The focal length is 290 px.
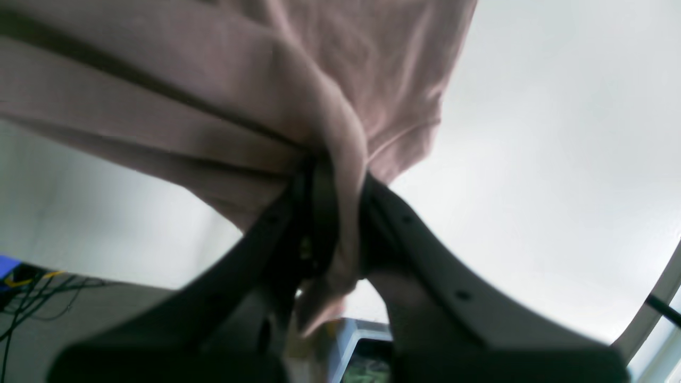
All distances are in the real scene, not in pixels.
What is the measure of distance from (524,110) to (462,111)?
0.156ft

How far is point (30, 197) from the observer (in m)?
0.153

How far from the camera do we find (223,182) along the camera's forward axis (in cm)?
13.1

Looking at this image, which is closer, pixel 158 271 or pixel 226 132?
pixel 226 132

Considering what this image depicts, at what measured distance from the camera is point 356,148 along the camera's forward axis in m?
0.103

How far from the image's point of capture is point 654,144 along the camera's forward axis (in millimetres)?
233

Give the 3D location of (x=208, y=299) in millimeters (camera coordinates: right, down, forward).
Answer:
(-26, 21, 57)

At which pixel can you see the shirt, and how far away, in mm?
(341, 159), 101 mm

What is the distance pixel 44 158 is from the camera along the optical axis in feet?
0.487

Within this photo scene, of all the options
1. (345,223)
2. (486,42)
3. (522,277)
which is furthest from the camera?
(522,277)

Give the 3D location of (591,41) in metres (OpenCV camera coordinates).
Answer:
(0.166, -0.100, 0.191)

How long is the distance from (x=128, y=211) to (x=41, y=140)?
5.2 centimetres

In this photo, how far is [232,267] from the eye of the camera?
0.066 metres

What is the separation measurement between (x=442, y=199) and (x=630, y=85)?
0.528ft

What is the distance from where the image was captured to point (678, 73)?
0.214 metres

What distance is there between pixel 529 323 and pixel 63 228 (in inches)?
8.65

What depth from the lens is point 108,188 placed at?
0.524 feet

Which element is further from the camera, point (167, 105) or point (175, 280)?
point (175, 280)
